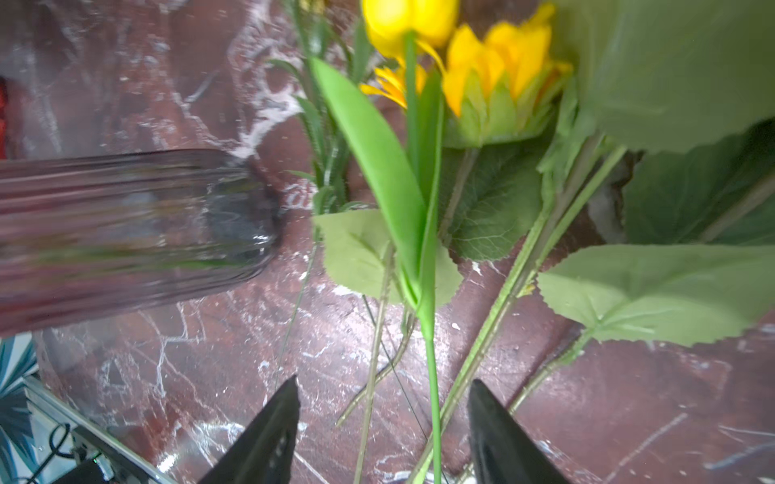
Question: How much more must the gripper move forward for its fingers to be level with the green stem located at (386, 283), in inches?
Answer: 2.7 in ahead.

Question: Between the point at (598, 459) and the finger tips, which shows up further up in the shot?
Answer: The finger tips are further up in the shot.

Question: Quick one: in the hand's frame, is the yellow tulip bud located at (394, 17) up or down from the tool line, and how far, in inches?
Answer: It's 4.3 in up.

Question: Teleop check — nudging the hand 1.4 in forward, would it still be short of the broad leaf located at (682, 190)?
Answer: yes

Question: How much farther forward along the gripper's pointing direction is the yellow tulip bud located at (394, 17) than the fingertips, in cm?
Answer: Estimated 5.4 cm.

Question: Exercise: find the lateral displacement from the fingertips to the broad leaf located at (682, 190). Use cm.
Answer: Roughly 12.6 cm to the right.

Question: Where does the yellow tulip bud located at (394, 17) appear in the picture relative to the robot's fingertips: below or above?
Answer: The yellow tulip bud located at (394, 17) appears above the robot's fingertips in the picture.

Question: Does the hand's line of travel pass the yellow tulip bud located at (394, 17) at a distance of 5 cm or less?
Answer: no

